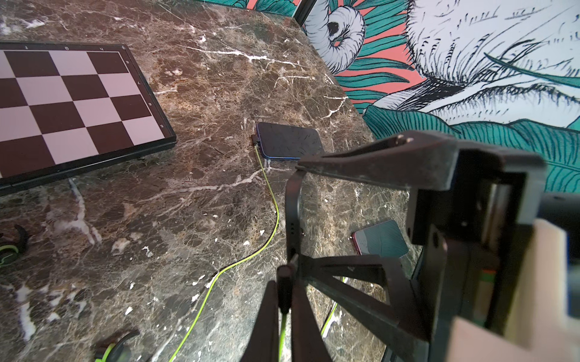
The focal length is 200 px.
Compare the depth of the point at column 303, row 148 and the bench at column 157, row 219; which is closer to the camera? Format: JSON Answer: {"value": "bench at column 157, row 219"}
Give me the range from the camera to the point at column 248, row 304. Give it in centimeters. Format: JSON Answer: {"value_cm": 24.9}
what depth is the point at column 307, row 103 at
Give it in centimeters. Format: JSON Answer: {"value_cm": 49.1}
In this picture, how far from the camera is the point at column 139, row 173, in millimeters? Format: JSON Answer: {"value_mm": 246}
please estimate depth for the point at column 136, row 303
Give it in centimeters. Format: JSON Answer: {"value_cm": 19.8}
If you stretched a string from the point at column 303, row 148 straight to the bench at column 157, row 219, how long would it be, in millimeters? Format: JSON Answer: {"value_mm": 267}
